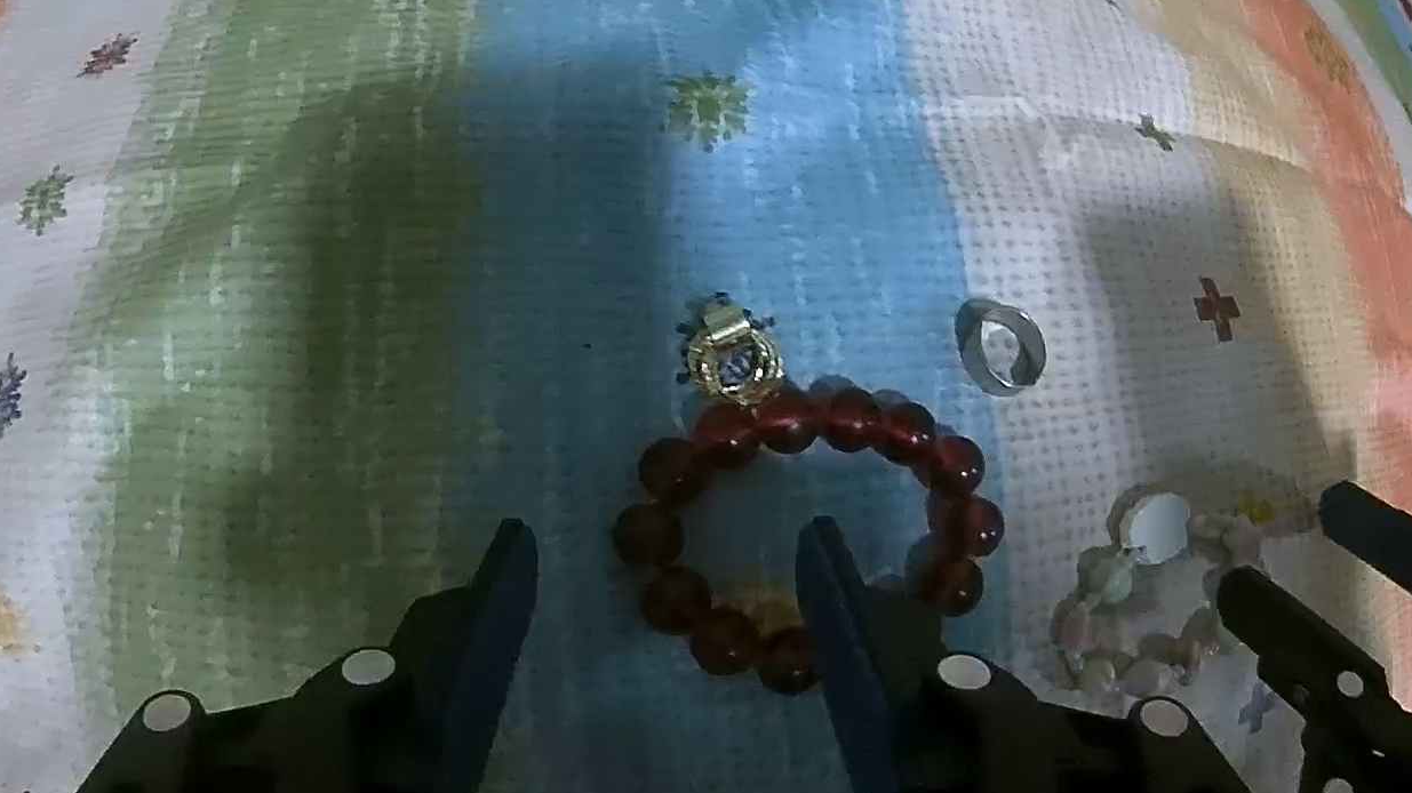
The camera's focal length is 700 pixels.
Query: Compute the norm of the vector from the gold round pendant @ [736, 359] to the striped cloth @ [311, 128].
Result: 0.118m
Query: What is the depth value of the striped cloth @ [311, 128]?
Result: 0.152m
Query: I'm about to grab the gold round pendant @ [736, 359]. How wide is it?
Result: 0.020m
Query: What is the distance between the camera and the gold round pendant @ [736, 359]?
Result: 0.145m
